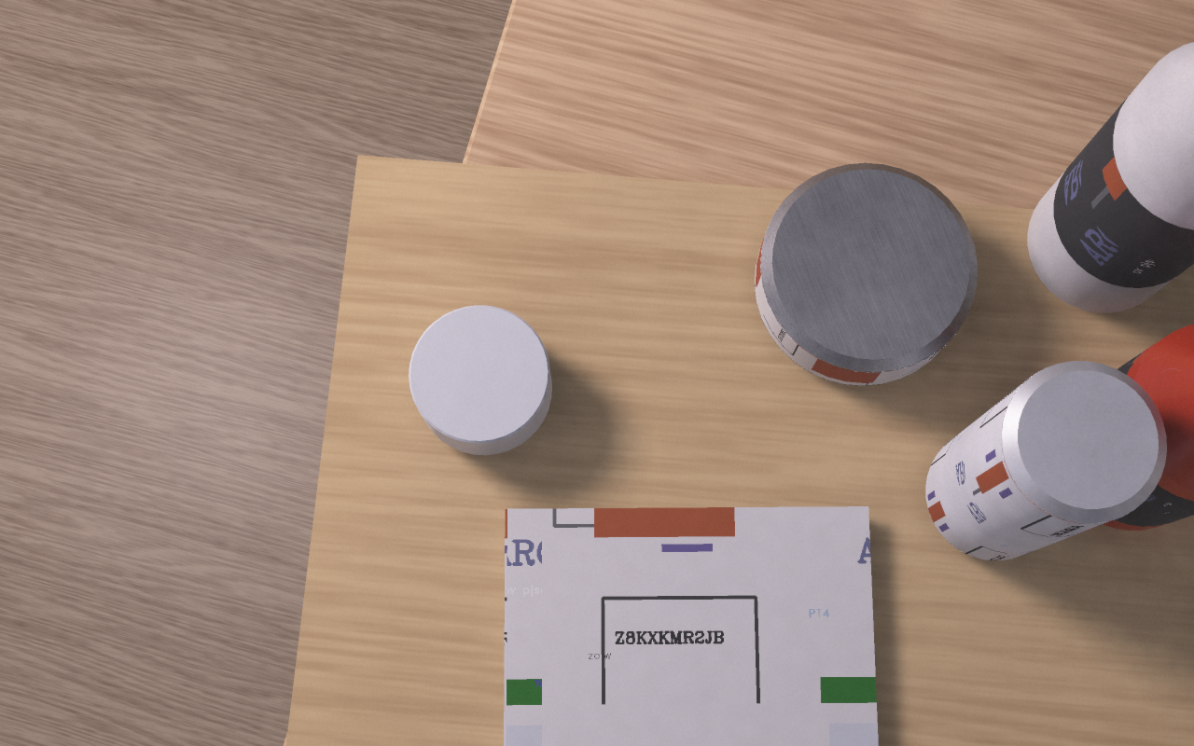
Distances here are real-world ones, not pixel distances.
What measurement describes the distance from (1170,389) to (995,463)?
6.6 centimetres

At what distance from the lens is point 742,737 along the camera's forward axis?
2.041 ft

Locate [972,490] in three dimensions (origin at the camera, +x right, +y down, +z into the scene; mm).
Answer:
(132, 41, 571)

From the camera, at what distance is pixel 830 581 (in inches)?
24.97

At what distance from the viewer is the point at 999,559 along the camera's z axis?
638 millimetres

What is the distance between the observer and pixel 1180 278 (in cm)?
66.9

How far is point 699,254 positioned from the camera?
2.204 feet

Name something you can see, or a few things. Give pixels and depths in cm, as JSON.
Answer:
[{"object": "cylinder", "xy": [481, 379], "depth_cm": 63.0}]

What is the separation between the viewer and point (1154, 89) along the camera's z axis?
531 millimetres

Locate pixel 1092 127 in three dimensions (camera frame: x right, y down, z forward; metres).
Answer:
(0.208, -0.103, 0.684)

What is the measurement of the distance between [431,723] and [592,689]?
6.5 cm

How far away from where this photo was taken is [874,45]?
2.270ft

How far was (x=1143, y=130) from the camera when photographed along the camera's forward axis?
0.533m

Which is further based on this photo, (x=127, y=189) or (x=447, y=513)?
(x=127, y=189)

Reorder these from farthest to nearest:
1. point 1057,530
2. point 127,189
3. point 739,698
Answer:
point 127,189, point 739,698, point 1057,530

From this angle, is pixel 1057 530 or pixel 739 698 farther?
pixel 739 698

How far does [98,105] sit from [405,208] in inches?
36.02

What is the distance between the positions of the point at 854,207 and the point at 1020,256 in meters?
0.082
